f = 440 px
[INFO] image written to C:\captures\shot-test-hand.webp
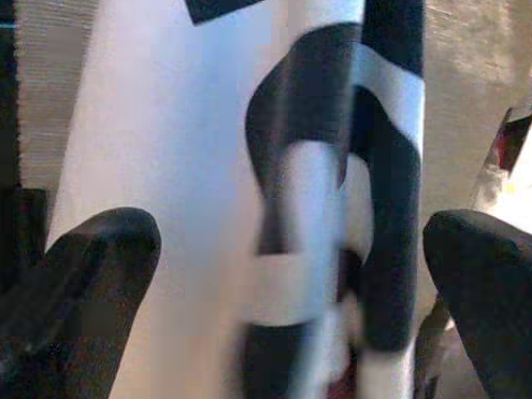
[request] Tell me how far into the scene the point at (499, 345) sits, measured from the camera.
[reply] 7.7 cm
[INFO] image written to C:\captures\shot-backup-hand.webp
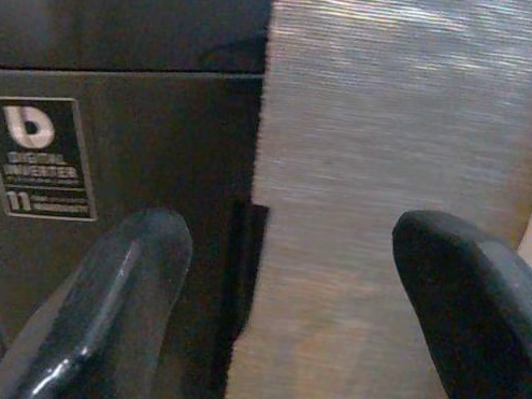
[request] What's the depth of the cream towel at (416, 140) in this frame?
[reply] 19.1 cm
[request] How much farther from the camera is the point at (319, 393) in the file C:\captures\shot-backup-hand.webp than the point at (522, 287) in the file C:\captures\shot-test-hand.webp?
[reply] 18.7 cm
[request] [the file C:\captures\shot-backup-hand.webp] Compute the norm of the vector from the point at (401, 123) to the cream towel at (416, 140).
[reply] 1.1 cm
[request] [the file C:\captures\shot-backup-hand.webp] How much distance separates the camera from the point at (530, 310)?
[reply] 6.3 cm
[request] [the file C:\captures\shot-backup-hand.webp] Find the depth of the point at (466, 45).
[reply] 17.5 cm
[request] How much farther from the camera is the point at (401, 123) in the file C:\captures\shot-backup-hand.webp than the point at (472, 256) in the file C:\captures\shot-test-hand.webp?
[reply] 10.1 cm
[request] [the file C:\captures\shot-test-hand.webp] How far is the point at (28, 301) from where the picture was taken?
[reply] 6.2 cm
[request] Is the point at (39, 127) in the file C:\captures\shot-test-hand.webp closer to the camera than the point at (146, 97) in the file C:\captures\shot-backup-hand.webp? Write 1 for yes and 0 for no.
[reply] 1
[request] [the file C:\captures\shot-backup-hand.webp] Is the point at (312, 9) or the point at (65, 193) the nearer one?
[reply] the point at (312, 9)
